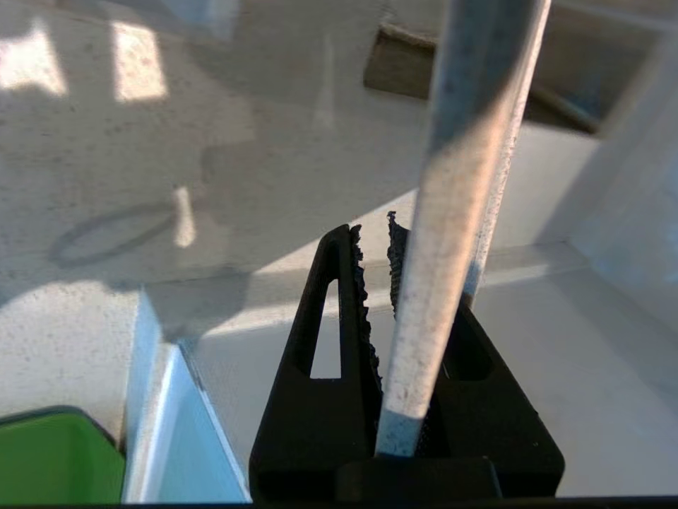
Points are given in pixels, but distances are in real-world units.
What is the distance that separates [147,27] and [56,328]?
8.12 inches

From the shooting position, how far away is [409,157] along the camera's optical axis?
38.8cm

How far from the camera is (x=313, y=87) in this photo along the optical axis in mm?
298

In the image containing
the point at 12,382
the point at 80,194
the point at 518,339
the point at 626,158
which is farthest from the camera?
the point at 626,158

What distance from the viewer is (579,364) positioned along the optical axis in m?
0.479

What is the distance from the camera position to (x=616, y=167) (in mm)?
618

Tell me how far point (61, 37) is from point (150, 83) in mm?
45

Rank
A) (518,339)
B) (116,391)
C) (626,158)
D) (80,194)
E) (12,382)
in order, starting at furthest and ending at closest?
(626,158) > (518,339) > (116,391) > (12,382) > (80,194)

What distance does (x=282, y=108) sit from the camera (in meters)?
0.296

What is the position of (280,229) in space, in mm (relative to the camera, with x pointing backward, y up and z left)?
(-359, 20, 48)

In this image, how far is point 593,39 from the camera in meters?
0.561

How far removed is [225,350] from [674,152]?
0.609m

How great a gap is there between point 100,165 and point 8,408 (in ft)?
0.667

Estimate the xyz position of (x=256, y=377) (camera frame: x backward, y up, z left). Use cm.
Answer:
(-31.6, -8.6, 5.8)

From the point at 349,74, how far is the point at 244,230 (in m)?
0.134

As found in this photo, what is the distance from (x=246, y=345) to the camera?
0.334 metres

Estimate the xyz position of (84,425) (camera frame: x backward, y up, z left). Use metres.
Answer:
(-0.358, -0.138, 0.205)

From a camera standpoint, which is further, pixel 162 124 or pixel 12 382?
pixel 12 382

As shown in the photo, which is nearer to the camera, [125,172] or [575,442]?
[125,172]

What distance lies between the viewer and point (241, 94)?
0.903ft

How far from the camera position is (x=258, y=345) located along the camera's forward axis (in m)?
0.338

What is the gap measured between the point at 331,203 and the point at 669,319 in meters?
0.516

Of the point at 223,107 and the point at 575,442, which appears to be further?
the point at 575,442
